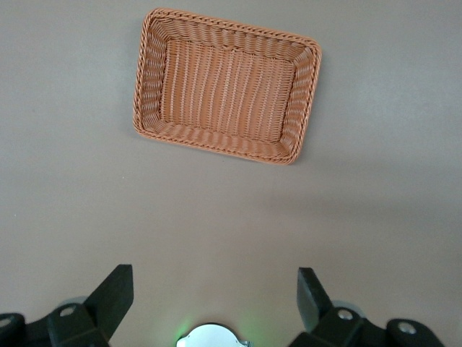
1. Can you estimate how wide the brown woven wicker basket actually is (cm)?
33.9 centimetres
